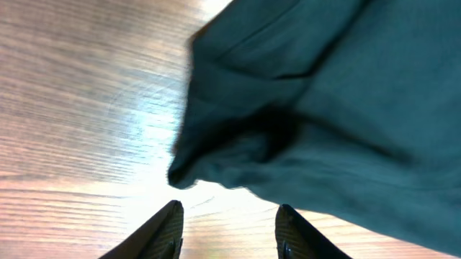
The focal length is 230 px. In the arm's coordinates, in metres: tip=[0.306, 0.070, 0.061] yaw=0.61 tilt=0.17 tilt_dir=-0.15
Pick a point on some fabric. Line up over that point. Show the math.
Fabric: pixel (322, 126)
Going straight down, the gripper lands at: (217, 125)
Gap right in the image ≈ 0.072 m
Gap up in the image ≈ -0.004 m
Image right, in the arm's axes = (cos(yaw), sin(yaw)) = (cos(0.61), sin(0.61)) = (0.820, 0.573)
Image up, in the arm's axes = (-sin(yaw), cos(yaw)) = (-0.573, 0.820)
Move = gap right * image right + gap up * image up = 0.072 * (0.820, 0.573) + (-0.004) * (-0.573, 0.820) = (0.061, 0.038) m
New position = tip + move = (0.306, 0.070) + (0.061, 0.038) = (0.367, 0.108) m
Distance to move = sqrt(0.061^2 + 0.038^2) = 0.072 m
Lined up before the move (within 0.02 m)? 0.072 >= 0.02, so no
